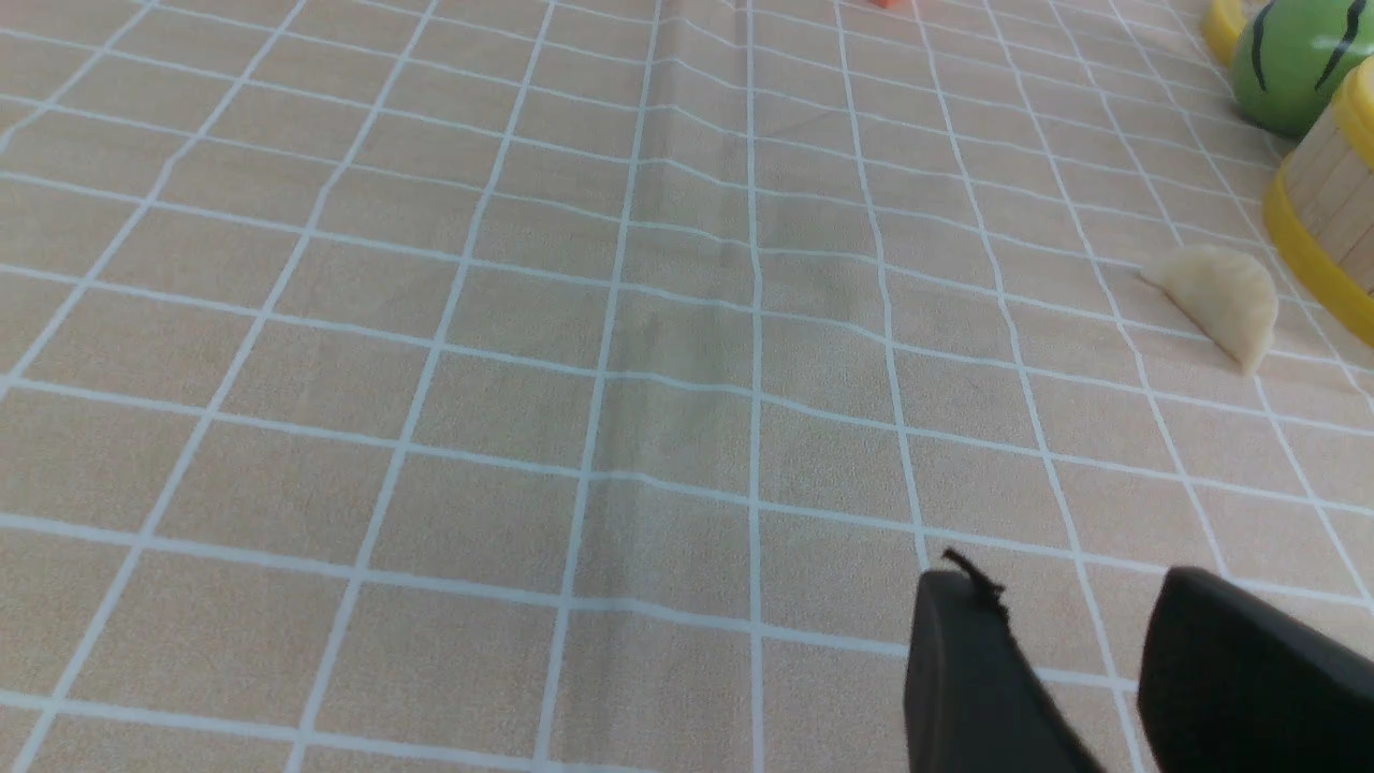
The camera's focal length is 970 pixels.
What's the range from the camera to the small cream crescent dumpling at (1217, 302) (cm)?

Its depth is about 38.7 centimeters.

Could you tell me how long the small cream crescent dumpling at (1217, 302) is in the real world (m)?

It's 0.056 meters long.

